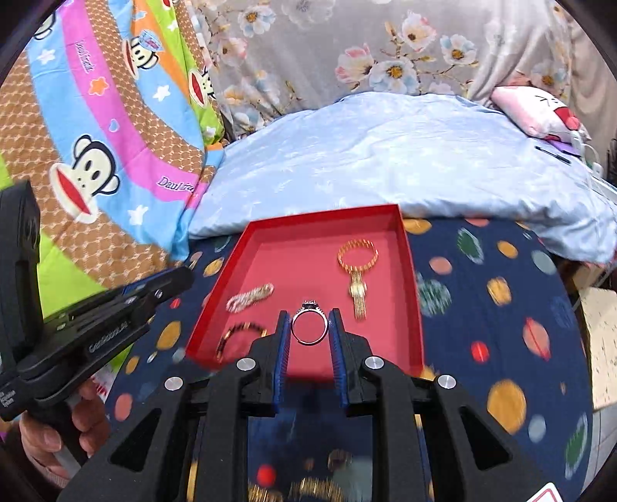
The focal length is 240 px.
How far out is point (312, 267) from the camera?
346mm

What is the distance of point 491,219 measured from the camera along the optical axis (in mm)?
317

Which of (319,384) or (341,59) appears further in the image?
(341,59)

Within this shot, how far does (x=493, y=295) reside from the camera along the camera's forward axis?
0.227 meters

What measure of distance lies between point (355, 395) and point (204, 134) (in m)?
1.008

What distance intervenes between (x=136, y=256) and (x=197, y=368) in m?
0.302

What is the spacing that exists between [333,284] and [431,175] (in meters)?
0.285

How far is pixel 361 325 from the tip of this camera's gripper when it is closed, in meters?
0.144

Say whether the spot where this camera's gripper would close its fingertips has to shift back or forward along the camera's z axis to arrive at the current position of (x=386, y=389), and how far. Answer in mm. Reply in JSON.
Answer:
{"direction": "back", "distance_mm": 65}

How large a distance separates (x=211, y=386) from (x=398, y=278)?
0.872ft

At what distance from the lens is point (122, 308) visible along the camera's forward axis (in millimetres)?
88

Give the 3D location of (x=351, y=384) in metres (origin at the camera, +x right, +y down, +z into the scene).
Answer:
(0.014, 0.042, 0.072)

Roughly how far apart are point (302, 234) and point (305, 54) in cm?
90.5

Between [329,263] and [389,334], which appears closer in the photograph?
[389,334]

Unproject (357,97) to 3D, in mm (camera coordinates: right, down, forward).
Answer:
(210, -714, 865)

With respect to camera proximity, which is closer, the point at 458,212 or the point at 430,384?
the point at 430,384

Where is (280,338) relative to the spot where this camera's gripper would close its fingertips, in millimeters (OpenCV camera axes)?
(-14, -3, -32)

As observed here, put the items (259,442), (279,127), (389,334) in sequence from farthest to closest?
(279,127)
(389,334)
(259,442)

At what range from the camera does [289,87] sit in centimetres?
88.2

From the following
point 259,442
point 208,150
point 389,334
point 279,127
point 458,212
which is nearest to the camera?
point 259,442

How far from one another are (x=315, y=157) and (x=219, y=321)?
0.449m

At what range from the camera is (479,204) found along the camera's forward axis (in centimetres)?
31.2

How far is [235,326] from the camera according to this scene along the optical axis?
29.5 centimetres

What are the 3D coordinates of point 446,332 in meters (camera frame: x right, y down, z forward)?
(0.148, 0.078, 0.219)

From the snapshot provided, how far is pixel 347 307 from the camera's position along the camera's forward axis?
281mm

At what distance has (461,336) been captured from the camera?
0.687ft

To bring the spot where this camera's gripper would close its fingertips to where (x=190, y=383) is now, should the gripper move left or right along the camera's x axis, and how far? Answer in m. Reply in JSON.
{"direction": "left", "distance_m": 0.043}
